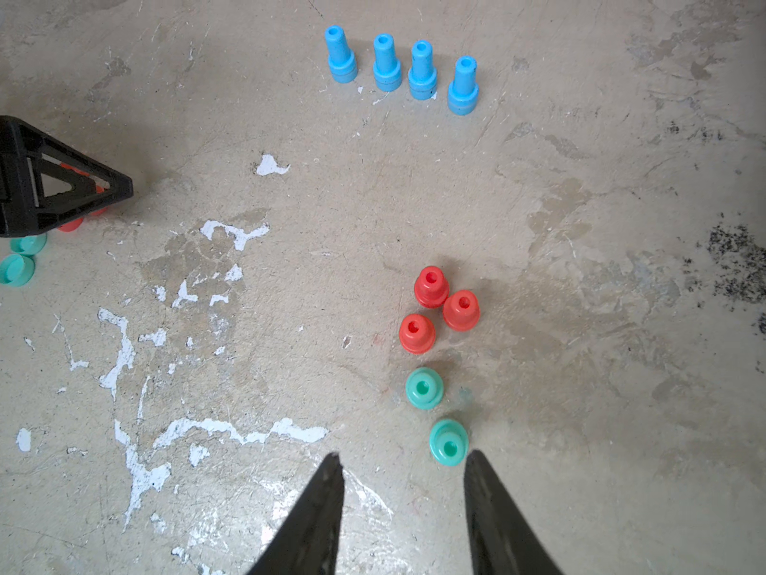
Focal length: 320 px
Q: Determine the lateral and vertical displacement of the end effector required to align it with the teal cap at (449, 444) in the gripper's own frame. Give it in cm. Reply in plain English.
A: The gripper should go 2.8 cm to the right and 7.7 cm down.
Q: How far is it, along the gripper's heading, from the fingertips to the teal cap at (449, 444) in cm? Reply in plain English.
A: 7.2 cm more.
